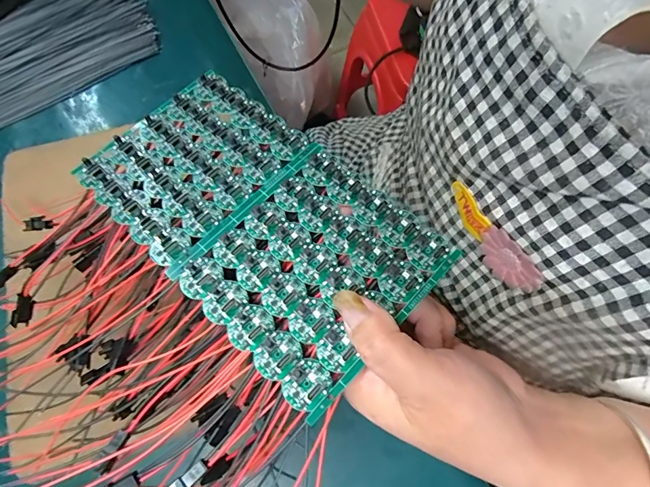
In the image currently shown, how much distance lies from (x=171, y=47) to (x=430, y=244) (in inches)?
12.63

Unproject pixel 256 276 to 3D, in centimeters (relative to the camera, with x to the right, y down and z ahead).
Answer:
(-3.4, 1.6, 19.9)

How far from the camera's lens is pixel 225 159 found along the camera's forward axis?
0.760 ft

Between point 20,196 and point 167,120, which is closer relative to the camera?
point 167,120

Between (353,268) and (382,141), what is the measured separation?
11.02 inches

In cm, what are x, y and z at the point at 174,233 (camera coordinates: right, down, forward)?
(-8.0, -0.6, 21.2)

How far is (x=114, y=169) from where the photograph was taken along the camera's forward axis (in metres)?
0.238

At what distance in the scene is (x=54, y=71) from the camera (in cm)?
36.1

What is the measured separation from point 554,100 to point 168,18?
1.184ft

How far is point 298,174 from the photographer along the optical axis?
0.224 meters

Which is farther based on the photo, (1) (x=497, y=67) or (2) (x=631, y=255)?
(1) (x=497, y=67)

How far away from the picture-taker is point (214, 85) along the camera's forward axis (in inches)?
10.05

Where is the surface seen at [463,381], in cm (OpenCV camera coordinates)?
(5.8, 5.8, 16.6)

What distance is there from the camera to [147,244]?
0.213 m

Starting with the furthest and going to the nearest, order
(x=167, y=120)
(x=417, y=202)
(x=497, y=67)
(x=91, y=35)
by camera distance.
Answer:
(x=91, y=35) > (x=417, y=202) > (x=167, y=120) > (x=497, y=67)

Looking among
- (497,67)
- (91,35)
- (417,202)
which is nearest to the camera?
(497,67)

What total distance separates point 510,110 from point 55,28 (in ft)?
1.334

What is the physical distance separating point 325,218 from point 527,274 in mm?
110

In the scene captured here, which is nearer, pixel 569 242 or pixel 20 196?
pixel 569 242

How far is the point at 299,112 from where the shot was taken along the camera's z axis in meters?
0.712

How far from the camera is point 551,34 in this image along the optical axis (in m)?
0.157

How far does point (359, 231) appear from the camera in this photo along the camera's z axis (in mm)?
207

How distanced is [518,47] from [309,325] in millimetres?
154
